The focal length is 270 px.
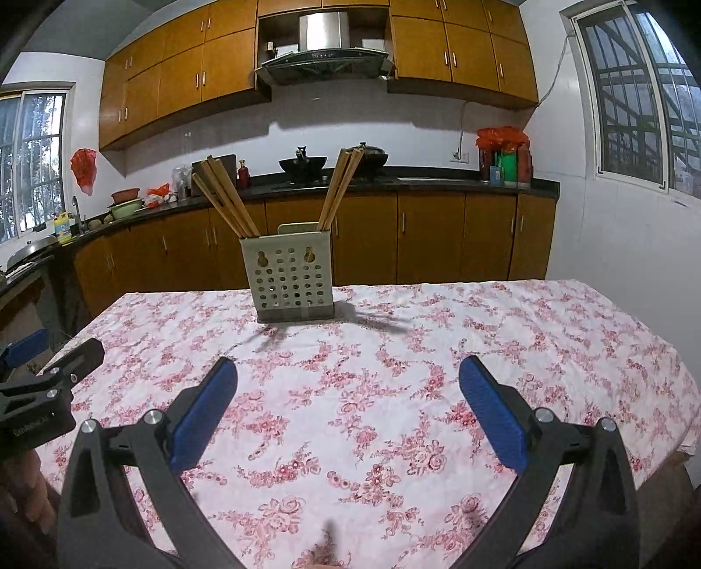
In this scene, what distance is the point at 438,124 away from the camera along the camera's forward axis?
1749mm

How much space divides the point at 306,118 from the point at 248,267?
1.849m

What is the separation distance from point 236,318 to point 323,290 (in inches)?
6.51

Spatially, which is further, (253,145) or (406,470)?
(253,145)

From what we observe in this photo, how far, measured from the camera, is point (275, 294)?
41.5cm

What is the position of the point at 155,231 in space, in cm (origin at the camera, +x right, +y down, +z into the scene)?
(-135.5, -38.0, 150.5)

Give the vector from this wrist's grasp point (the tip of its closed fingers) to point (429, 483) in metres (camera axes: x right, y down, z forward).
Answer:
(0.067, 0.131, 0.046)

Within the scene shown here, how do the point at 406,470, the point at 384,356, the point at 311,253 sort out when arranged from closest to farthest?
the point at 406,470, the point at 384,356, the point at 311,253

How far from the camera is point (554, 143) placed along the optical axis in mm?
1283

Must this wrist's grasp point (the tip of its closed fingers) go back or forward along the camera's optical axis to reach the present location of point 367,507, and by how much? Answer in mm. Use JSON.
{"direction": "forward", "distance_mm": 32}

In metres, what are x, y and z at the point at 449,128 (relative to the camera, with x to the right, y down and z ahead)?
(0.797, -1.241, 1.758)

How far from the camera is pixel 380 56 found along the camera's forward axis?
120.0 cm

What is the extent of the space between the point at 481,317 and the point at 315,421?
321 mm

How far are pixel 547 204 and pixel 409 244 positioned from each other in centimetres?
106.9

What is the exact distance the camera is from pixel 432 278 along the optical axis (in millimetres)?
1662

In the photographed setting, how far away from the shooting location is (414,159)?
1.871m

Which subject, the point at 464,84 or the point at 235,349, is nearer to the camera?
the point at 235,349

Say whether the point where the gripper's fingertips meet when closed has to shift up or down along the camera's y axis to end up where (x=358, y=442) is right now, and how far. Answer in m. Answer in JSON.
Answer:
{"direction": "down", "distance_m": 0.112}

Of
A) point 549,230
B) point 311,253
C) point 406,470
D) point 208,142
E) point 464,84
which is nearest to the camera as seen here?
point 406,470

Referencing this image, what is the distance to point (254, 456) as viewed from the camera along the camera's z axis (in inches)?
8.07

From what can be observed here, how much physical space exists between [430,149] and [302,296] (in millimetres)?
1914

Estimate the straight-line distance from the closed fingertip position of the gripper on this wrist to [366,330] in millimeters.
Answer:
276

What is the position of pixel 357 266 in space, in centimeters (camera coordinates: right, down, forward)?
(5.2, -11.6, 163.0)

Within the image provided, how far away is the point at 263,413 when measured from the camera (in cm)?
25.6

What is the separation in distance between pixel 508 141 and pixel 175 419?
2.245 metres

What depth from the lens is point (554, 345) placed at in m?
0.318

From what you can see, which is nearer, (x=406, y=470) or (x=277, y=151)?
(x=406, y=470)
